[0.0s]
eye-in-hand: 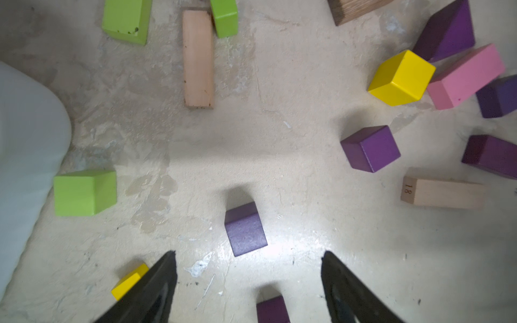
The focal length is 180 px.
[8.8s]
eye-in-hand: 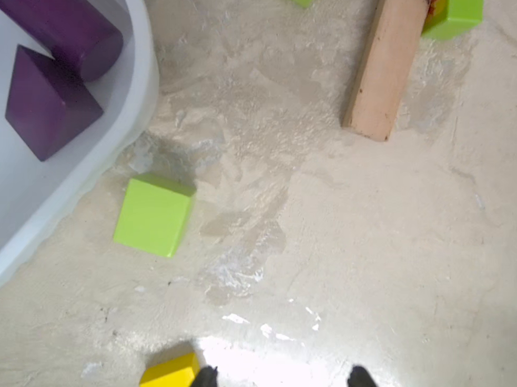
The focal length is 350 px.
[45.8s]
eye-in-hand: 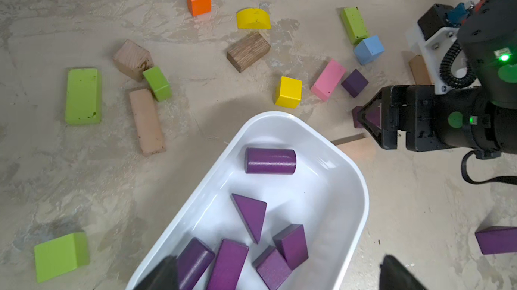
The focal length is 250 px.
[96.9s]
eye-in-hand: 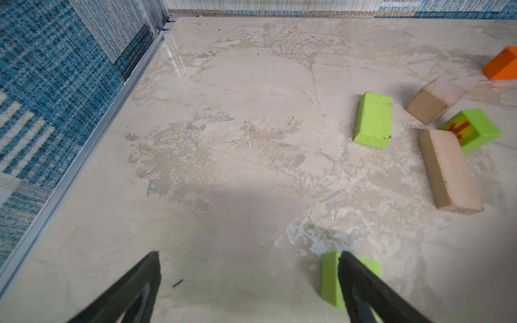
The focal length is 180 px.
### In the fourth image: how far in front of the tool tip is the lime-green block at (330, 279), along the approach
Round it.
1 cm.

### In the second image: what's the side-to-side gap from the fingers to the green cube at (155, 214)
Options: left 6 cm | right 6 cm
left 6 cm

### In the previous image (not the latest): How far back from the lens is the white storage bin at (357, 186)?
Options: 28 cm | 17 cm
28 cm

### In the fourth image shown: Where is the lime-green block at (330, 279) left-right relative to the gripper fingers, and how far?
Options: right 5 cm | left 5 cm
right 5 cm

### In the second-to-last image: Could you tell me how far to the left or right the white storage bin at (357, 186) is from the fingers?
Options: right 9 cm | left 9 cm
right 9 cm

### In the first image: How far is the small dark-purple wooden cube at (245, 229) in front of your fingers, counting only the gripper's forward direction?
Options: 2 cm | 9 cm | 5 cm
5 cm

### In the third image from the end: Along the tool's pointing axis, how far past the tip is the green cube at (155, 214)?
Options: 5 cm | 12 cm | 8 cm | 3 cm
8 cm

